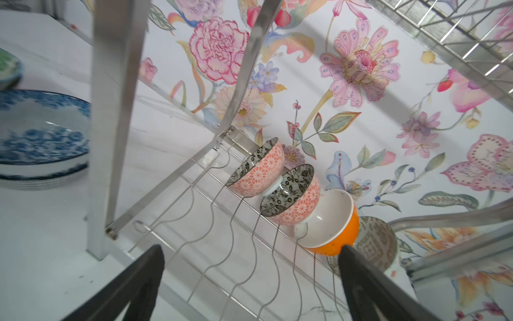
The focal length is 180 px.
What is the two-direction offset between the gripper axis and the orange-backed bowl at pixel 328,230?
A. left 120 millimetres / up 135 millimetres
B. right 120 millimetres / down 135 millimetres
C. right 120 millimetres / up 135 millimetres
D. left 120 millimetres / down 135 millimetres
B

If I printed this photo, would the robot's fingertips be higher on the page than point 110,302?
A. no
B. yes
B

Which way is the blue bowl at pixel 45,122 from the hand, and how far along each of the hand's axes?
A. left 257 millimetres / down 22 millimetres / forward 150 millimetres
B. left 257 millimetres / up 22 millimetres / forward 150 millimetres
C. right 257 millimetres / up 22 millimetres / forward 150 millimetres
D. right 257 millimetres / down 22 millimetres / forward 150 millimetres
B

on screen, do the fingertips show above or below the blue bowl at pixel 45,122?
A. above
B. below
B

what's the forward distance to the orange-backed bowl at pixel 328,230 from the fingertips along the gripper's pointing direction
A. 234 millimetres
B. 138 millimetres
B

